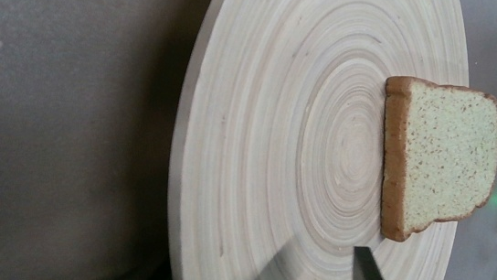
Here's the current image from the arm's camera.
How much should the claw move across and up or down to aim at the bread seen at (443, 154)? Right 12.3 centimeters, up 3.1 centimeters.
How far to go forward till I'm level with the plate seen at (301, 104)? 1.7 centimeters.
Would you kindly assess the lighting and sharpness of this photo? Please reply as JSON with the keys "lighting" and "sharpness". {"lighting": "dim to moderate, with a dark shadow on the left", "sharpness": "slightly soft, with blur at the bottom edge"}
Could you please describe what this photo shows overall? A slice of bread with a brown crust rests on a large, pale, round surface patterned with concentric rings. The round piece sits on a dark grey surface, and blurry dark shapes, probably gripper parts, show at the bottom edge.
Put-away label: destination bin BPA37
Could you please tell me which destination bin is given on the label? BPA37
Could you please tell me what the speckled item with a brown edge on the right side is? A slice of bread
